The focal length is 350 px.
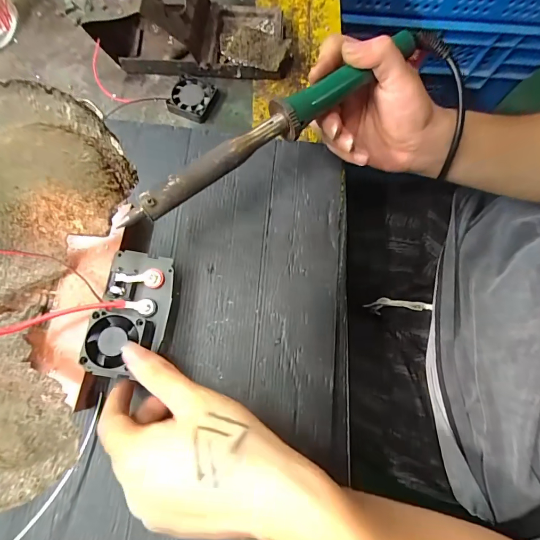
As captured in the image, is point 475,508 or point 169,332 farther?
point 475,508

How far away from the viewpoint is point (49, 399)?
238mm

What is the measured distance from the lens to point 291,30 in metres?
0.38

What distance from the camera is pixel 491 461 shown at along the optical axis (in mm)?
319

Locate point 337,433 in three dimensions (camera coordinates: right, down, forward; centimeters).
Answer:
(5.3, 12.9, 27.7)

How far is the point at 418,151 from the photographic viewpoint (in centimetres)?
30.3

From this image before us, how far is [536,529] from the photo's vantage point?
0.30 metres

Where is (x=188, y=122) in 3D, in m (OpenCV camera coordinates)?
(-0.080, -0.145, 0.346)

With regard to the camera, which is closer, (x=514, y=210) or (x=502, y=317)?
(x=502, y=317)

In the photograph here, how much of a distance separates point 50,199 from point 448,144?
31.8cm

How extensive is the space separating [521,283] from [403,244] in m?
0.13

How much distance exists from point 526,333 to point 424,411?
12.0 cm

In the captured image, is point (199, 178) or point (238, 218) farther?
point (238, 218)

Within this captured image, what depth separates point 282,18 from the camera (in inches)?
14.64

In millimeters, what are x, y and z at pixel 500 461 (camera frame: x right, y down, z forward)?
(205, 171, 313)

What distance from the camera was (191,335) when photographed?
0.30 metres

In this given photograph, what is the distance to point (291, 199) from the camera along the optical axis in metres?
0.32

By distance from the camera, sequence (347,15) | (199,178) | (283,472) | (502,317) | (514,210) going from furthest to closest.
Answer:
(347,15) → (514,210) → (502,317) → (199,178) → (283,472)

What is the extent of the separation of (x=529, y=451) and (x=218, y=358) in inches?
10.78

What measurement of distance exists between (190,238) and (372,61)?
201mm

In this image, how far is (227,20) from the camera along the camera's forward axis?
364 millimetres

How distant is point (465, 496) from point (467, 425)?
0.252 feet

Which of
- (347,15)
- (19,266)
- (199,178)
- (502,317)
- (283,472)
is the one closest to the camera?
(283,472)
